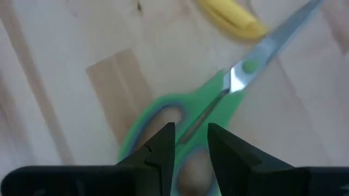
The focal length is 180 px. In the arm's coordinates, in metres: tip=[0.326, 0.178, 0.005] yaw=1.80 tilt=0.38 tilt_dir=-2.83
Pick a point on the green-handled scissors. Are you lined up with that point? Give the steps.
Green-handled scissors: at (180, 116)
Spot straight below the gripper: (190, 126)
Offset right in the image ≈ -0.007 m
Offset up in the image ≈ 0.007 m
Image right, in the arm's axes = (cos(yaw), sin(yaw)) = (cos(1.80), sin(1.80)) = (-0.227, 0.974)
Image up, in the arm's axes = (-sin(yaw), cos(yaw)) = (-0.974, -0.227)
Move = offset right * image right + offset up * image up = -0.007 * (-0.227, 0.974) + 0.007 * (-0.974, -0.227) = (-0.005, -0.008) m
New position = tip + move = (0.326, 0.178) + (-0.005, -0.008) = (0.321, 0.170) m
Distance to move = sqrt((-0.005)^2 + (-0.008)^2) = 0.009 m
Lined up (within 0.02 m)? 0.009 < 0.02, so yes
